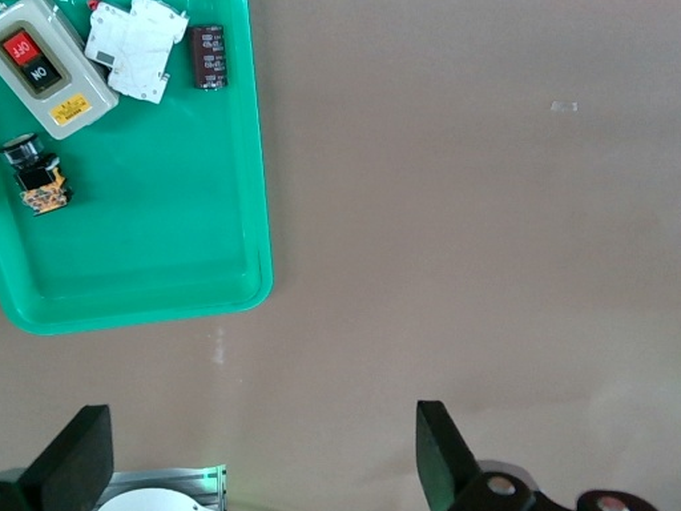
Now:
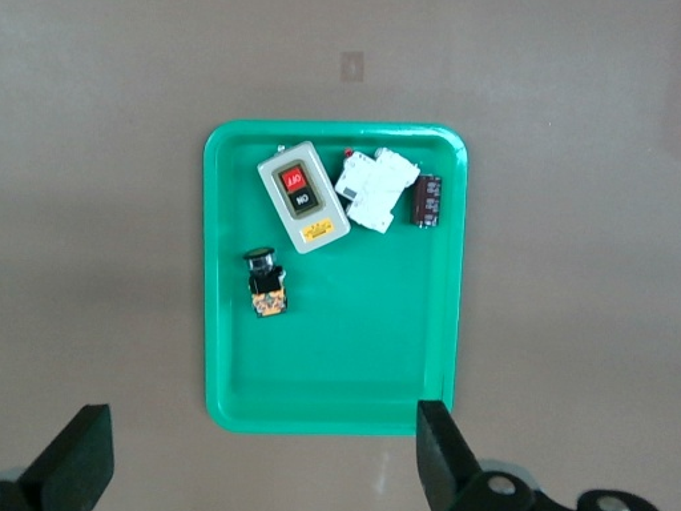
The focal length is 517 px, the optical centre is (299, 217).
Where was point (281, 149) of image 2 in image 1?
[0, 8]
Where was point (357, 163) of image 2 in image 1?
[104, 17]
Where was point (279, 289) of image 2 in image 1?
[53, 181]
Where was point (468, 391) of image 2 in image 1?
[295, 259]
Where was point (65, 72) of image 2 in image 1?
out of view
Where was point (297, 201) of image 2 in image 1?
[33, 76]
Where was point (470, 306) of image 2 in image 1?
[283, 172]
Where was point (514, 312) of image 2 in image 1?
[332, 173]
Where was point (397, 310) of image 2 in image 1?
[202, 186]
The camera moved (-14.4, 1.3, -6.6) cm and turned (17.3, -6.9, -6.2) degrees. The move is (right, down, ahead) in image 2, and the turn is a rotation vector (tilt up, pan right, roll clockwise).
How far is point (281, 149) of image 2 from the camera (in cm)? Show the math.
Same point in image 1: (0, 8)
Lens distortion: small
Without the rotation = (0, 8) rotated by (-17.3, 6.9, 6.2) degrees = (109, 157)
Disparity in x = 109 - 281 = -172 px
Pixels from centre = 109 - 299 = -190 px
Depth = (focal length * move right - pixels from centre * move ahead) / disparity = (517 * (-14.4) - (-190) * (-6.6)) / (-172) = (-7444.8 - 1254) / (-172) = -8698.8 / (-172) = 50.6 cm
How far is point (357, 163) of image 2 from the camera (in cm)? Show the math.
Same point in image 1: (104, 17)
Lens distortion: small
Without the rotation = (104, 17) rotated by (-17.3, 6.9, 6.2) degrees = (195, 171)
Disparity in x = 195 - 357 = -162 px
Pixels from centre = 195 - 299 = -104 px
Depth = (focal length * move right - pixels from centre * move ahead) / disparity = (517 * (-14.4) - (-104) * (-6.6)) / (-162) = (-7444.8 - 686.4) / (-162) = -8131.2 / (-162) = 50.2 cm
